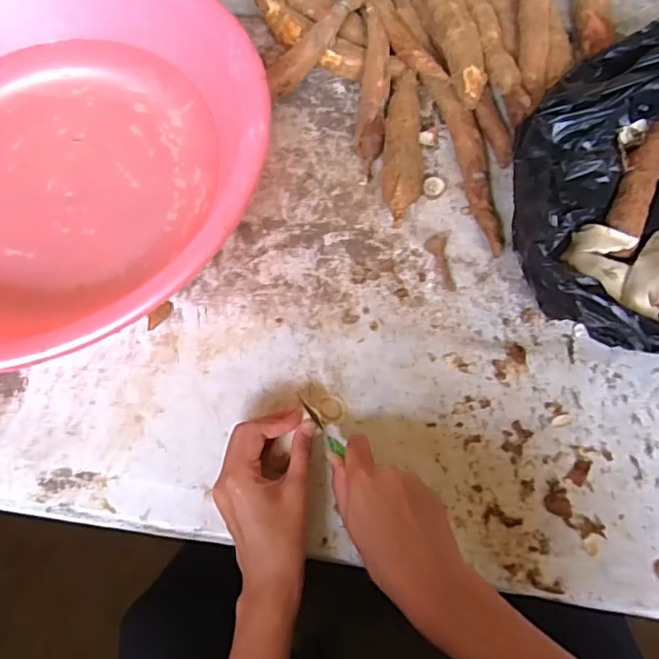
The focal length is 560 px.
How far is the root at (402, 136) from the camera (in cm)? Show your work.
Edges: (402, 71), (402, 219)
Real size ~ 14.5 cm
Size in the image = 219 - 71 = 148 px
Distance from the camera = focal length * real size / size in the image = 560 * 14.5 / 148 = 54.9 cm
